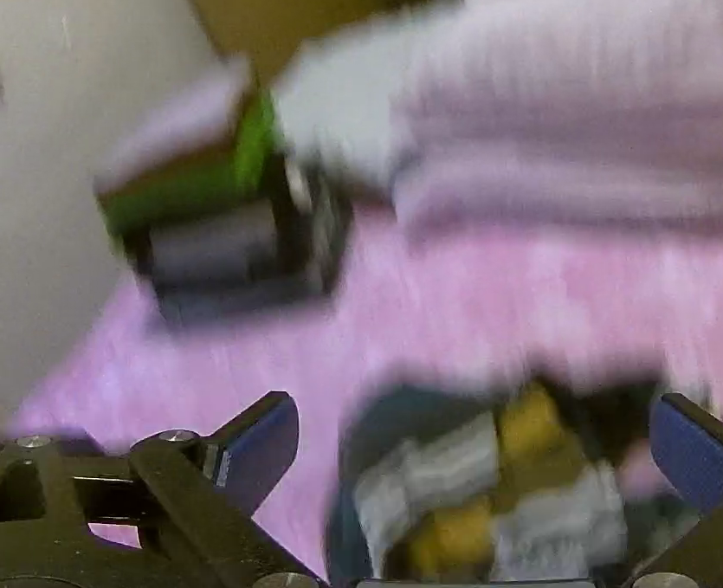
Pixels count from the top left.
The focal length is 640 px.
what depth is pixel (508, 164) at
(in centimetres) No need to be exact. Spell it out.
seventy-seven centimetres

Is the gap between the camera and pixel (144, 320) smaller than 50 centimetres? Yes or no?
no

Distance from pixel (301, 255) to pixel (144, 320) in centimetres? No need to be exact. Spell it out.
forty centimetres

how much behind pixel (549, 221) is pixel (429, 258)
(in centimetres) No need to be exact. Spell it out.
seventeen centimetres

